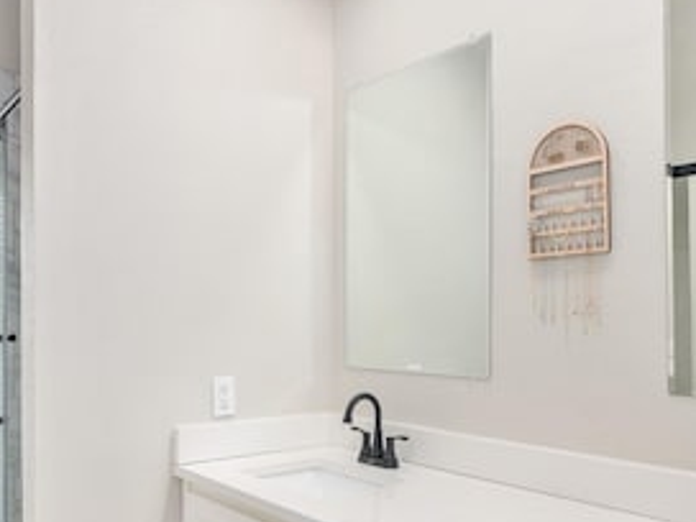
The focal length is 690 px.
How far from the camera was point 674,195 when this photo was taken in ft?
4.69

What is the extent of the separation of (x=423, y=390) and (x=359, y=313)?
0.37 m

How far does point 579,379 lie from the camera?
157 cm

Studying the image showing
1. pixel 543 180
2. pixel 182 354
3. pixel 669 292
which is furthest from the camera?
pixel 182 354

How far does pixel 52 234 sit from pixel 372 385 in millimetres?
1003

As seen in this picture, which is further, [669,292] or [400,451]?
[400,451]

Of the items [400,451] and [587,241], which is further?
[400,451]

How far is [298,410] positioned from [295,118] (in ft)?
3.09

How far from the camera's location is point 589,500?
4.84ft

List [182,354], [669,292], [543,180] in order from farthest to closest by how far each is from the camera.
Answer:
[182,354], [543,180], [669,292]

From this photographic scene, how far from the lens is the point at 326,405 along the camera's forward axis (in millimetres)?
2285

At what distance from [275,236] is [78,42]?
0.75 meters

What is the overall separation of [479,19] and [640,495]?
127cm

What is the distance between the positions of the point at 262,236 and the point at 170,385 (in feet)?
1.75

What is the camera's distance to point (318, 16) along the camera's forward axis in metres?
2.37

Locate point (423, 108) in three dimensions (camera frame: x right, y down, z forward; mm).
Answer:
(227, -437, 2051)

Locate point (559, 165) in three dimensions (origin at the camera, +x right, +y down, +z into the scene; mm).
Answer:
(507, -223, 1644)

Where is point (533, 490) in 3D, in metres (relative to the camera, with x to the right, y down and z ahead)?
(0.45, 0.55, 1.60)

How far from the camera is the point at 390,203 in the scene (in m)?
2.15

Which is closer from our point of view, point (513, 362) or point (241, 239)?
point (513, 362)

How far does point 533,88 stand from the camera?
5.66 ft

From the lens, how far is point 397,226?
2.11 meters

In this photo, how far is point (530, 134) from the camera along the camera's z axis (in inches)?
68.2
